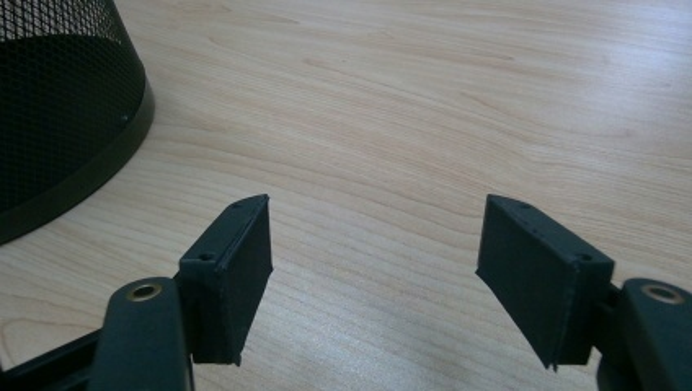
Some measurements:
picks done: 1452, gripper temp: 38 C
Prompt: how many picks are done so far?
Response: 1452 picks

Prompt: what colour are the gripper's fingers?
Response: The gripper's fingers are black.

Prompt: How distant is pixel 611,178 from the bin wall seen at 56,98? Round it.
Response: 28 cm

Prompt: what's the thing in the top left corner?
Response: a mesh bin or basket

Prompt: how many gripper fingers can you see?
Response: Two gripper fingers are visible.

Prompt: Depth order question: does the bin wall seen at 56,98 come after pixel 227,61 going away from the camera?
Response: No

